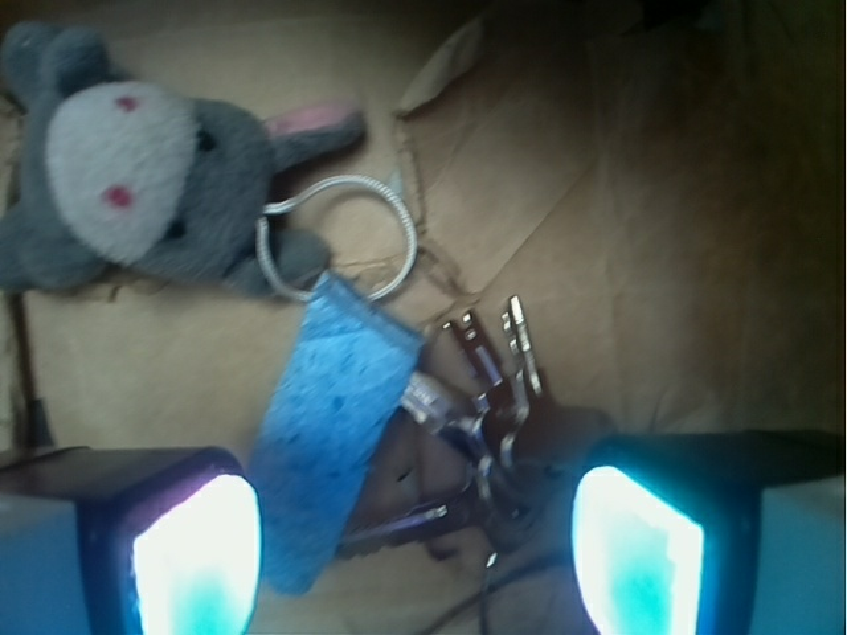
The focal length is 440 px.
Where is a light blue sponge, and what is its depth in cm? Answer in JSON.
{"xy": [332, 430], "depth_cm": 9.5}
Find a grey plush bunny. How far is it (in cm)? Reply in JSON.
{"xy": [126, 172], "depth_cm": 7.1}
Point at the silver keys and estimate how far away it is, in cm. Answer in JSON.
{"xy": [487, 392], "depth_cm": 11.8}
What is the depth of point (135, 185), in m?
0.073
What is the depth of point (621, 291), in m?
0.118
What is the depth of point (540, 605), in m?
0.121
